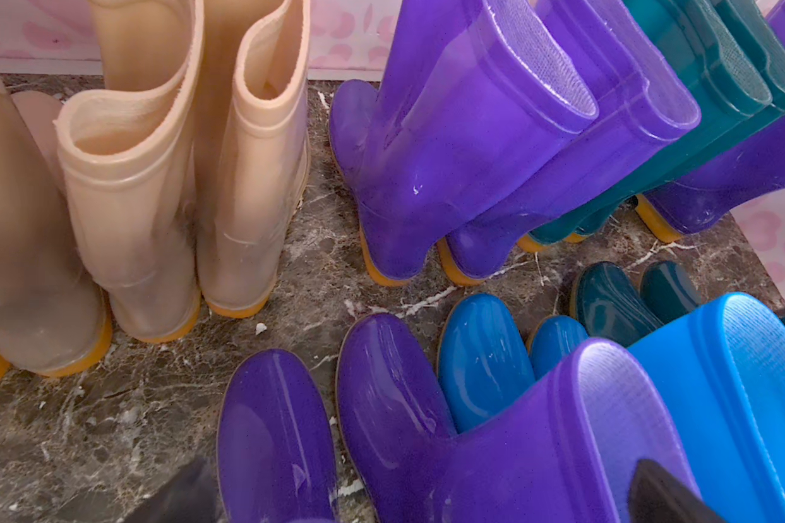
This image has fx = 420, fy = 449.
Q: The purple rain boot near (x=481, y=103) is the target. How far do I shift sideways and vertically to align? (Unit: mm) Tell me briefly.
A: 36 mm right and 44 mm up in the gripper frame.
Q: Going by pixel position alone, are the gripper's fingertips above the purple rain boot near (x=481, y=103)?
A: No.
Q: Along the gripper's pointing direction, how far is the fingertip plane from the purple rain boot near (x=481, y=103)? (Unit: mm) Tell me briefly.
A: Approximately 189 mm.
